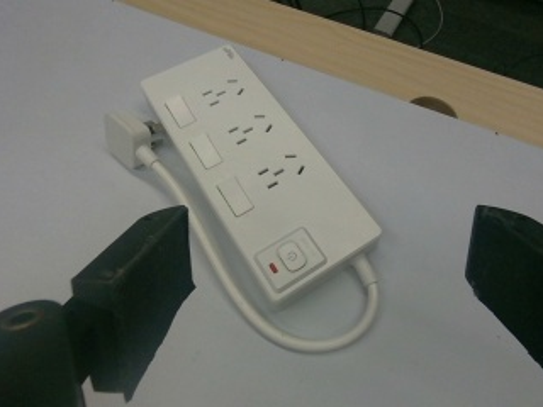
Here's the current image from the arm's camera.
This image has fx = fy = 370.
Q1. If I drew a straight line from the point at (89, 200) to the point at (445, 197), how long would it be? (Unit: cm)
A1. 27.0 centimeters.

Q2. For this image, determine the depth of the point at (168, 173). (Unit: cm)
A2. 26.9 centimeters.

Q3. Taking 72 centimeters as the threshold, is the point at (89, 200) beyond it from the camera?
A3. No.

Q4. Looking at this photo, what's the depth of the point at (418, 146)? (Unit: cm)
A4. 29.4 centimeters.

